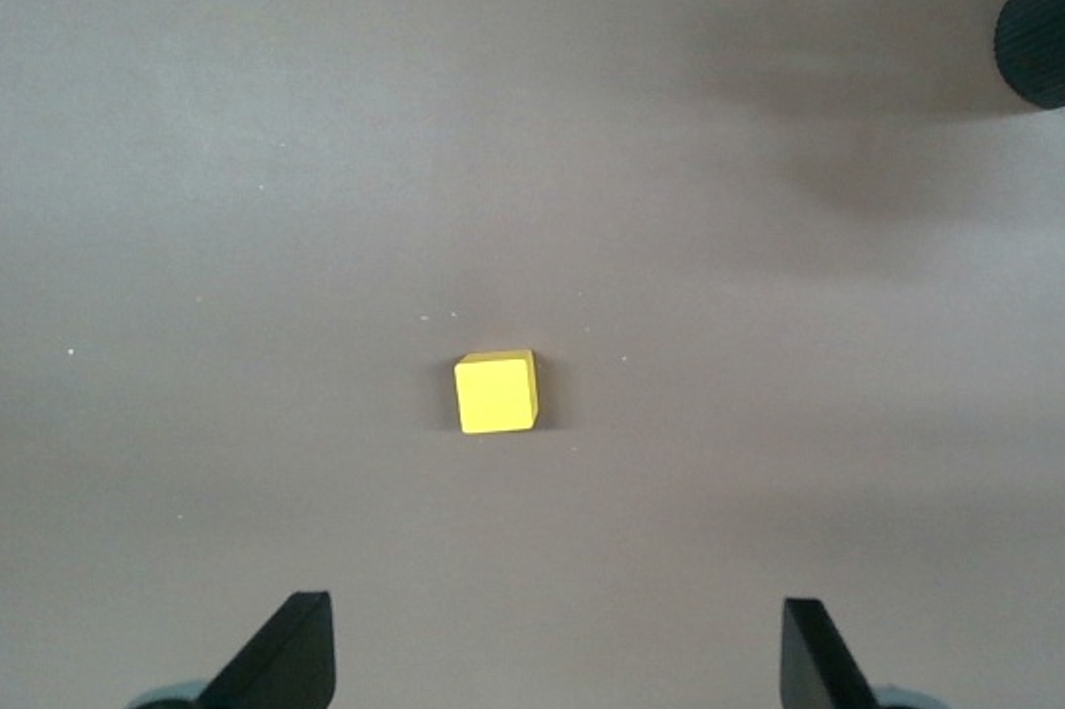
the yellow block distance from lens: 20.7 inches
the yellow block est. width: 2.1 inches
